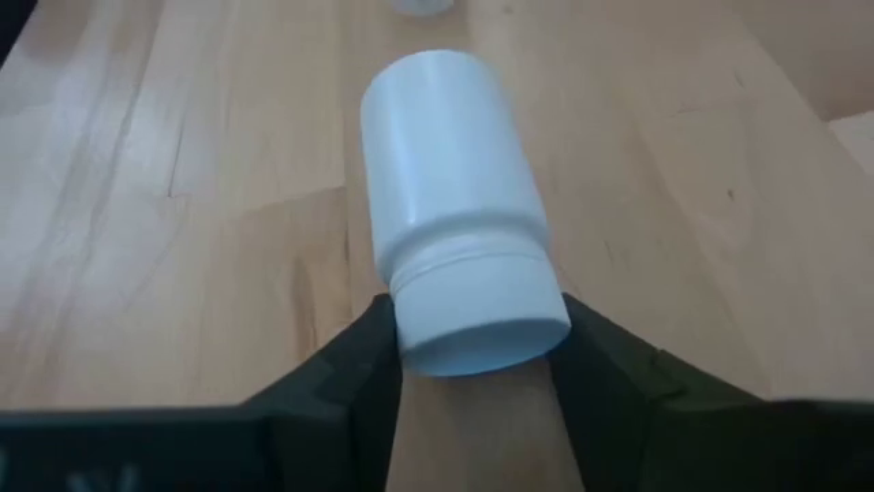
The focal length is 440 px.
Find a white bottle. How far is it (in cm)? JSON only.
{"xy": [458, 205], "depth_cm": 8.4}
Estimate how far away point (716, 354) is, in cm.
10.1
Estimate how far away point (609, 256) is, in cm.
11.7
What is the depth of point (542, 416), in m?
0.102
